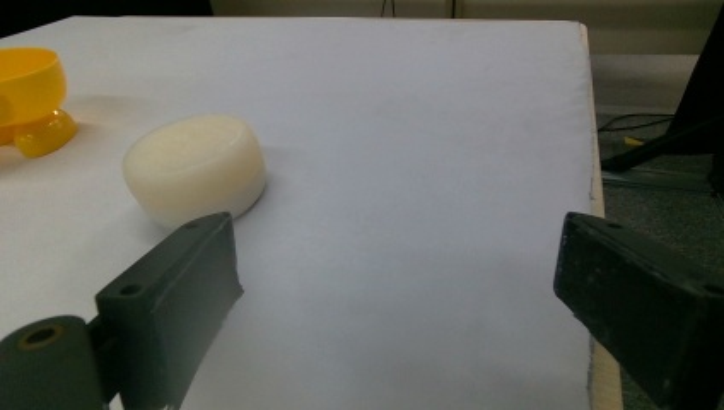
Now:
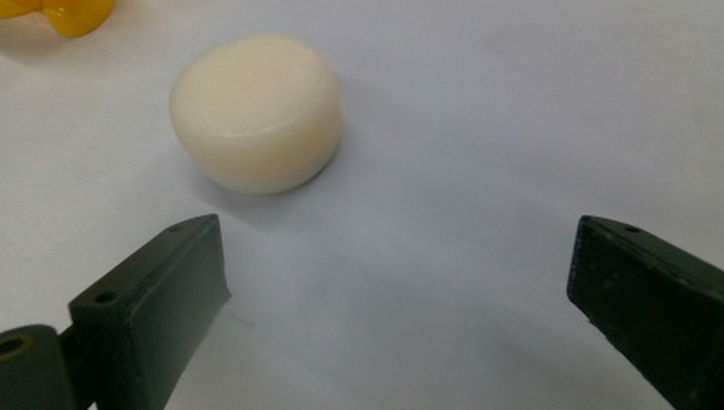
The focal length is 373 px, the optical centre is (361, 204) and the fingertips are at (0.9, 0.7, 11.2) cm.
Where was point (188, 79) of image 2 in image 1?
[138, 146]
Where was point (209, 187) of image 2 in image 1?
[156, 231]
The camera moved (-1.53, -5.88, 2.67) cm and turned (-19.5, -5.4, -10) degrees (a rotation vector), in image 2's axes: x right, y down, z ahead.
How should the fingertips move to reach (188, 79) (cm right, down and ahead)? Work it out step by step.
Match in image 1: (138, 146)
Lens distortion: small
Corrected for the turn = (138, 146) rotated by (19.5, 5.4, 10) degrees = (183, -30)
Shift in y = -30 − 79 = -109 px
Pixels from centre = -30 − 204 = -234 px
Depth = (focal length × move down − pixels from centre × move ahead) / shift = (373 × (-5.88) − (-234) × 2.67) / (-109) = (-2193.24 − (-624.78)) / (-109) = -1568.46 / (-109) = 14.4 cm
Right of the camera = (x − centre x) × depth / focal length = (188 − 361) × 14.4 / 373 = -6.7 cm
Down from the camera = (y − centre y) × depth / focal length = (79 − 204) × 14.4 / 373 = -4.8 cm
Offset = (right, down, depth) − fingertips = (-6.7, -4.8, 14.4) − (0.9, 0.7, 11.2) = (-7.6, -5.5, 3.2) cm
Would the fingertips close on that exact spot? no
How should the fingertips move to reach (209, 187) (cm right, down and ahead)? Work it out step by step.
Match in image 1: (156, 231)
Lens distortion: small
Corrected for the turn = (156, 231) rotated by (19.5, 5.4, 10) degrees = (201, 70)
Shift in y = 70 − 187 = -117 px
Pixels from centre = 70 − 204 = -134 px
Depth = (focal length × move down − pixels from centre × move ahead) / shift = (373 × (-5.88) − (-134) × 2.67) / (-117) = (-2193.24 − (-357.78)) / (-117) = -1835.46 / (-117) = 15.7 cm
Right of the camera = (x − centre x) × depth / focal length = (209 − 361) × 15.7 / 373 = -6.4 cm
Down from the camera = (y − centre y) × depth / focal length = (187 − 204) × 15.7 / 373 = -0.7 cm
Offset = (right, down, depth) − fingertips = (-6.4, -0.7, 15.7) − (0.9, 0.7, 11.2) = (-7.3, -1.4, 4.5) cm
Would the fingertips close on that exact spot? no
